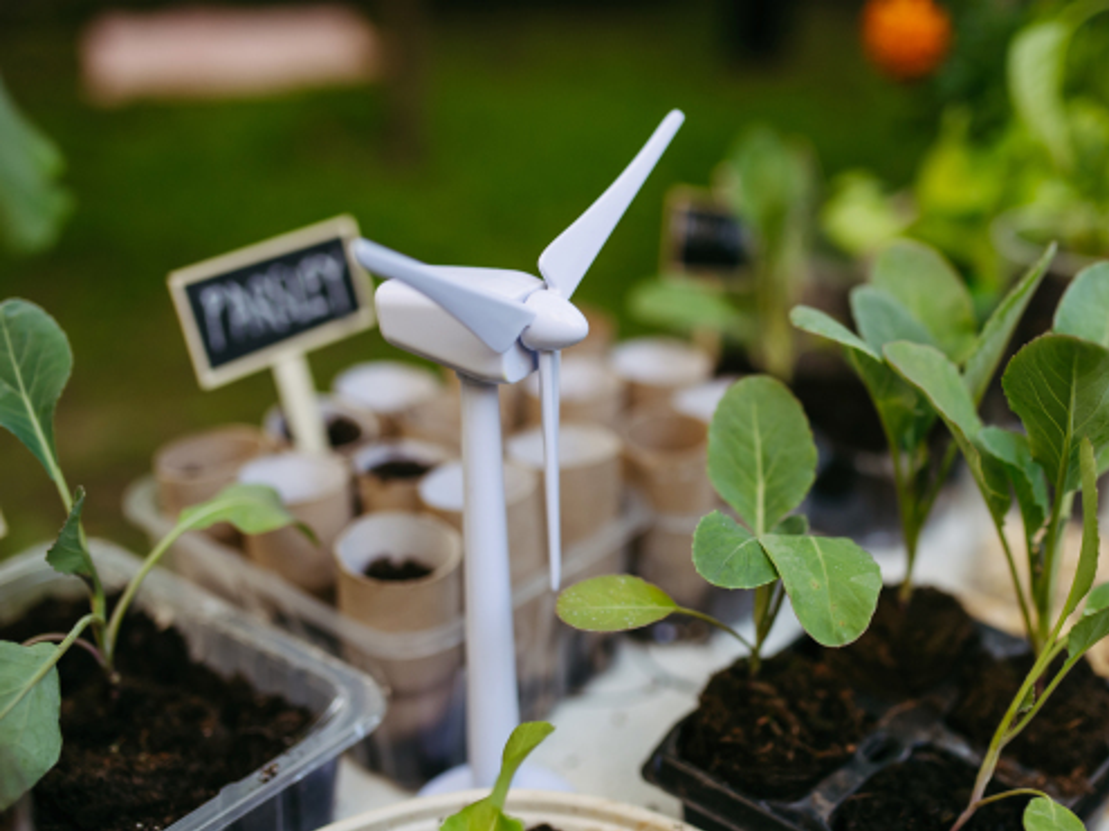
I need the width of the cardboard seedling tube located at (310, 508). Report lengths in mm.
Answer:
About 43 millimetres.
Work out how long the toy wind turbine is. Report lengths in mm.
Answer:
About 213 millimetres.
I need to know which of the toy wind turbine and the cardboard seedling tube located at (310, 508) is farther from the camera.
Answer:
The cardboard seedling tube.
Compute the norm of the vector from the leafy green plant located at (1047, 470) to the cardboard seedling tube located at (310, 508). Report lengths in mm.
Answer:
About 283 millimetres.
